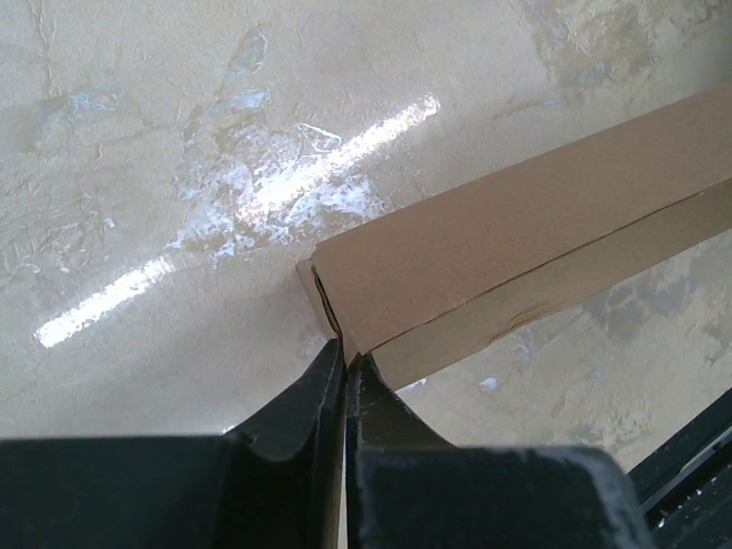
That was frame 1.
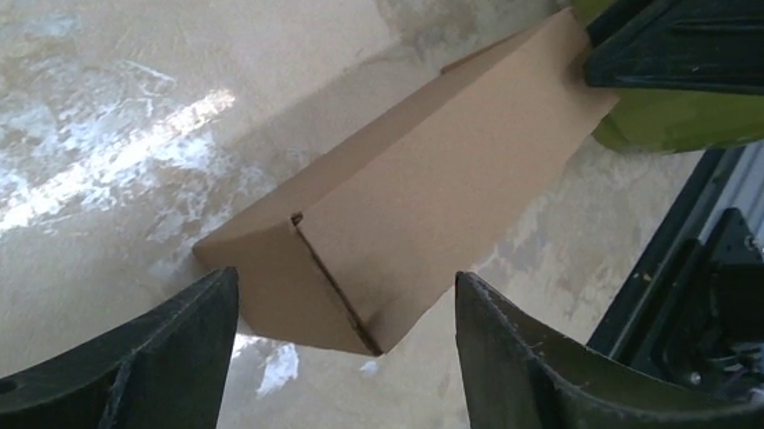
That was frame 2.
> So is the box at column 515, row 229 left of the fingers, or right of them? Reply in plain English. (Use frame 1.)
I'd say right.
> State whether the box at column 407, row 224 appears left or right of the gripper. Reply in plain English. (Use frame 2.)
Easy: right.
